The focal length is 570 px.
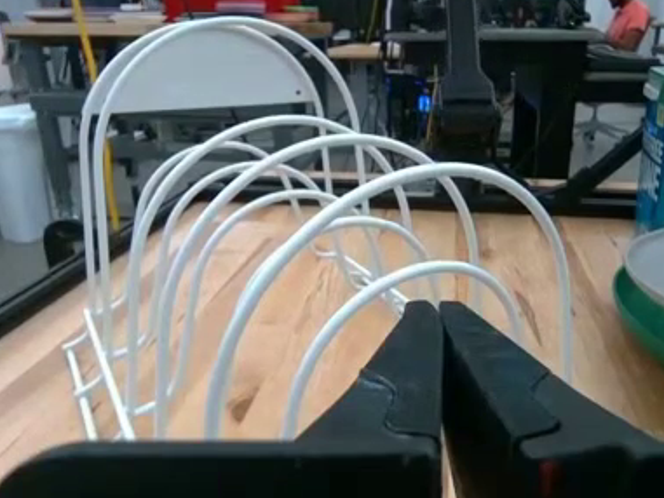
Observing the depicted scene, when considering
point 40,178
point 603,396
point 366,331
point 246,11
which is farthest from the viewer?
point 40,178

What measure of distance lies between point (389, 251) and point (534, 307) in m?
0.191

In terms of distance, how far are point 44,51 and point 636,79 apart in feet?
8.319

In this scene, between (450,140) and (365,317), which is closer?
(365,317)

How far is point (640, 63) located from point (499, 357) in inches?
50.60

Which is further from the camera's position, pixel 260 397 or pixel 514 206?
pixel 514 206

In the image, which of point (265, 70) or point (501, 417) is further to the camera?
point (265, 70)

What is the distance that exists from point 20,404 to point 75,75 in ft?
9.225

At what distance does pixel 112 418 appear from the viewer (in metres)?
0.386

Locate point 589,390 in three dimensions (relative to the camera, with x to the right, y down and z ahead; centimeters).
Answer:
(18.3, 10.1, 38.5)

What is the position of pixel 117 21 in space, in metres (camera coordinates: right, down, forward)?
(-0.896, -0.961, 2.446)

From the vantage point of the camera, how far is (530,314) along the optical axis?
0.489 m

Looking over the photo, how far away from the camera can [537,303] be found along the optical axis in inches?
19.88

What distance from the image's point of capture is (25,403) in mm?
407

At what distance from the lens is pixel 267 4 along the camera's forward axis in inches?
95.39

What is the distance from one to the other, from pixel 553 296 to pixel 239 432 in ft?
1.021

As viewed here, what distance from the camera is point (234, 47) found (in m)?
0.407

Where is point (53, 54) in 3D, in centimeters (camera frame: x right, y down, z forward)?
(-128.6, -90.5, 272.5)

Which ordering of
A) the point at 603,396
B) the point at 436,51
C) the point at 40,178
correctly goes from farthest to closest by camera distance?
the point at 40,178, the point at 436,51, the point at 603,396

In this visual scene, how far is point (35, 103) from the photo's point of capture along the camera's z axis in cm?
267.8

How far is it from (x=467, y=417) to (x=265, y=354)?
38.5 centimetres

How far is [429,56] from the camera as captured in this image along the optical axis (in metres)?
1.154

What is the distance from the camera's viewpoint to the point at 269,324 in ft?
1.628
